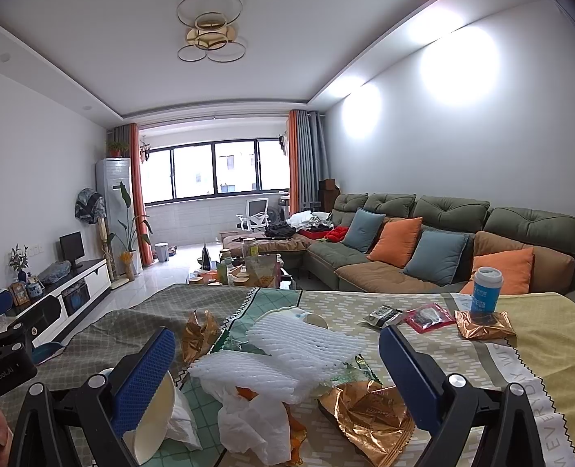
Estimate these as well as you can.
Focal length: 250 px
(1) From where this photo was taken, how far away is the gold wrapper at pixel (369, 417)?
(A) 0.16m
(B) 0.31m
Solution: (A) 0.16m
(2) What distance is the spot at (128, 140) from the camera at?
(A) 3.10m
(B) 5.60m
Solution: (A) 3.10m
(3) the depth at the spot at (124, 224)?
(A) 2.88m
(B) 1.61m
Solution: (A) 2.88m
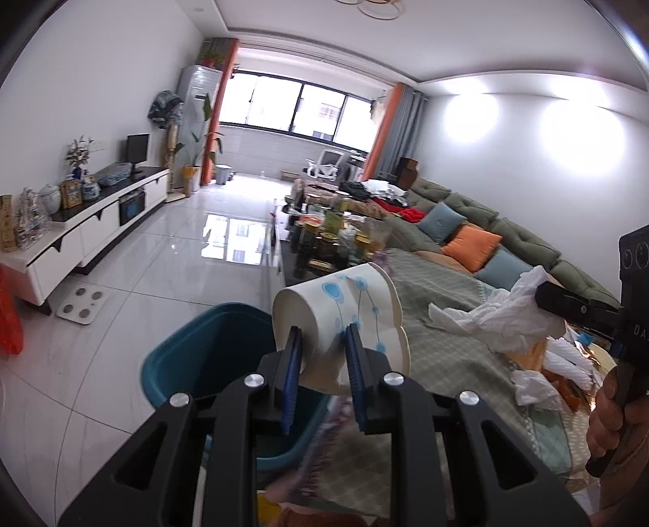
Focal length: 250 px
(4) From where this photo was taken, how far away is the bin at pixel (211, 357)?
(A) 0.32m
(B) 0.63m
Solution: (A) 0.32m
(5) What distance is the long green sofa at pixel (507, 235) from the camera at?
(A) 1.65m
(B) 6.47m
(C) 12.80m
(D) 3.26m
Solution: (A) 1.65m
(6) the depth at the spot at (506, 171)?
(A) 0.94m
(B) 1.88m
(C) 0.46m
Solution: (B) 1.88m
